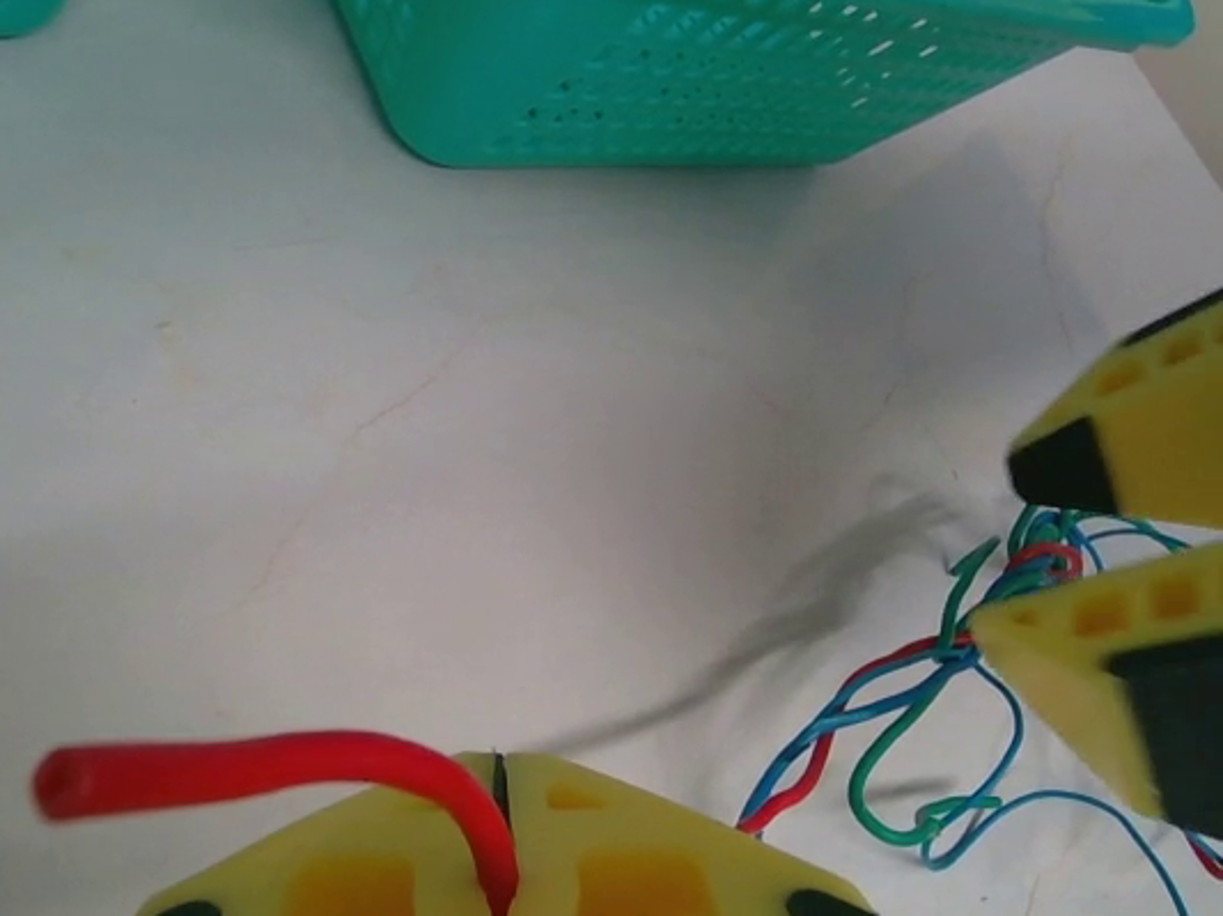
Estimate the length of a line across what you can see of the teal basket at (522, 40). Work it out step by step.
Physical span ≈ 22.8 cm
Opposite edges: (354, 40), (1178, 40)
Apparent span = 1178 - 354 = 824 px
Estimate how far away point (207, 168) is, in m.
0.20
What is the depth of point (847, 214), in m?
0.33
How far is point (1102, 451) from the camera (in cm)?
19.6
